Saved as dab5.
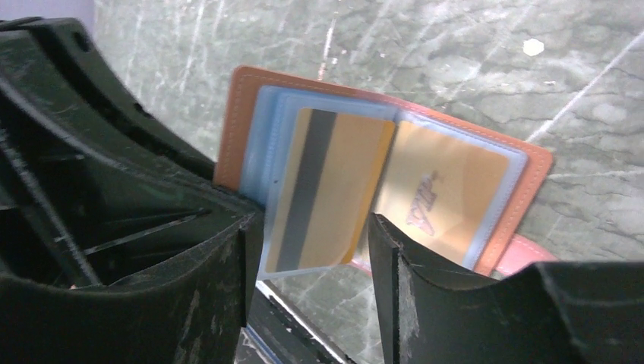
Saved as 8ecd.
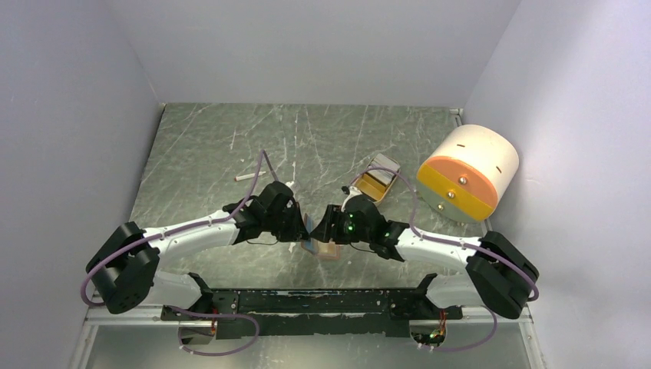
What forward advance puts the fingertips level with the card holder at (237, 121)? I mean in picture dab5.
25 millimeters ahead.
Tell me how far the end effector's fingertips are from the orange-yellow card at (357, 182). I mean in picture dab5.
Estimated at 42 millimeters.
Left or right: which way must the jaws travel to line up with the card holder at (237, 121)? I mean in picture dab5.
Left!
